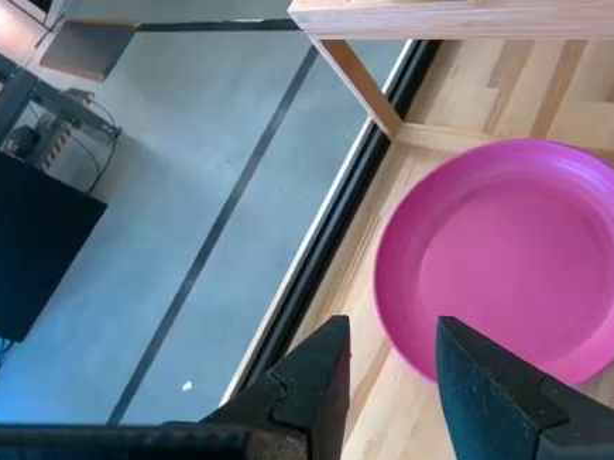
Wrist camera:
axial distance tip to the matte pale pink plate at column 518, row 249: 0.226 metres
lateral correction for the matte pale pink plate at column 518, row 249: right
